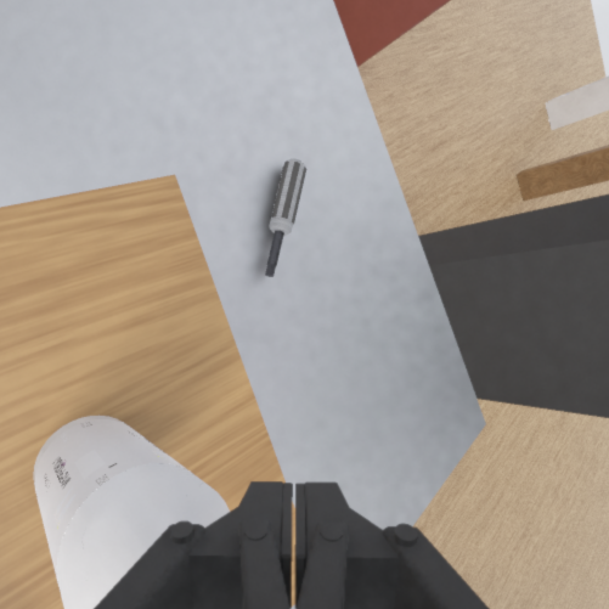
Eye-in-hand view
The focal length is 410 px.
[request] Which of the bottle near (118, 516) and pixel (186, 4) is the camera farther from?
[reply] Pixel (186, 4).
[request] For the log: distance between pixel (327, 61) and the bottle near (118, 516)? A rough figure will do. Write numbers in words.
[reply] Forty-five centimetres.
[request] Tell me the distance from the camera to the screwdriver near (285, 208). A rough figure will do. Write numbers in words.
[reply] Thirty-seven centimetres.
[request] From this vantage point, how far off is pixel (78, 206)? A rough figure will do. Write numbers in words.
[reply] Twenty-nine centimetres.
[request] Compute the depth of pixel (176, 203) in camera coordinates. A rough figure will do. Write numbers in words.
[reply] Thirty-three centimetres.
